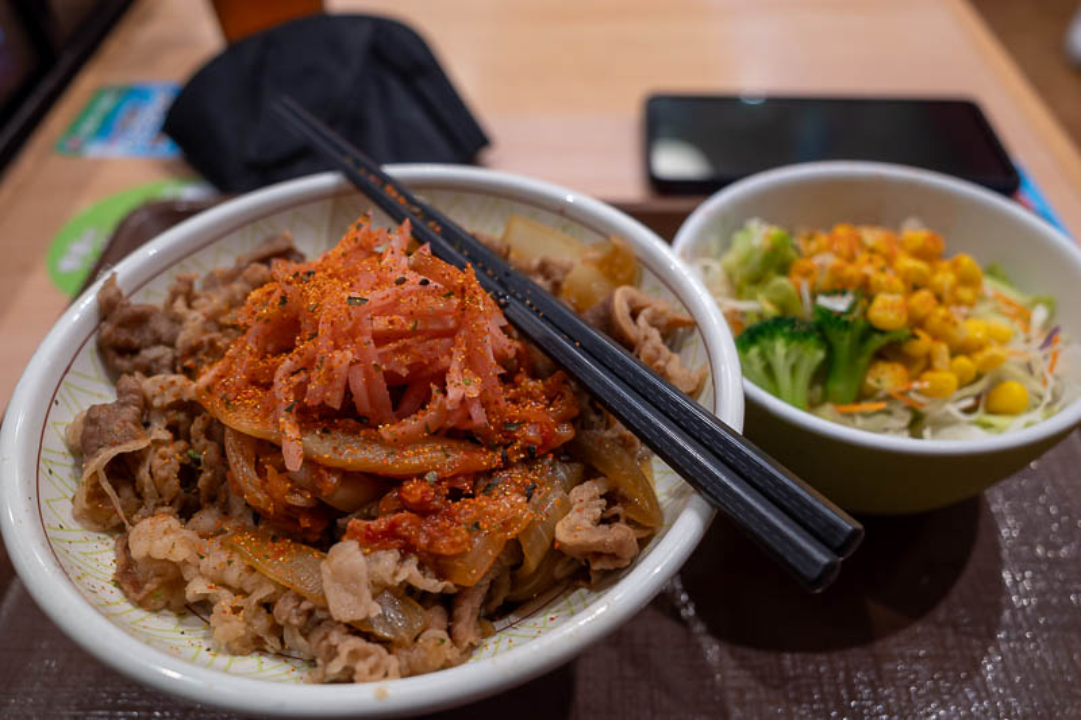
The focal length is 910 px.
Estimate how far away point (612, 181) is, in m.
0.419
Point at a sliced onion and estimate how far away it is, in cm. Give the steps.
Position in the image: (361, 446)
Endpoints: (199, 400), (496, 465)
Apparent span = sqrt((496 - 199)^2 + (465 - 400)^2) = 304 px
Real span ≈ 7.0 cm
Depth = focal length * real span / apparent span = 910 * 7.0 / 304 = 21.0 cm
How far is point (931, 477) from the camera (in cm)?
24.6
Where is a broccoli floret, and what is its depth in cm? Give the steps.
Position in the image: (849, 345)
Endpoints: (849, 401), (851, 296)
Apparent span = sqrt((851 - 849)^2 + (401 - 296)^2) = 105 px
Real span ≈ 3.3 cm
Depth = focal length * real span / apparent span = 910 * 3.3 / 105 = 28.6 cm
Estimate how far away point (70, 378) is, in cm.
23.2
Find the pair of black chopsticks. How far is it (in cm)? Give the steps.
Position in the image: (623, 385)
Endpoints: (279, 101), (838, 559)
Apparent span = sqrt((838 - 279)^2 + (559 - 101)^2) = 723 px
Real span ≈ 16.6 cm
Depth = focal length * real span / apparent span = 910 * 16.6 / 723 = 20.9 cm
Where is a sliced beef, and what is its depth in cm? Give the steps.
Position in the image: (646, 332)
Endpoints: (608, 296), (700, 384)
Apparent span = sqrt((700 - 608)^2 + (384 - 296)^2) = 127 px
Real span ≈ 3.4 cm
Depth = focal length * real span / apparent span = 910 * 3.4 / 127 = 24.4 cm
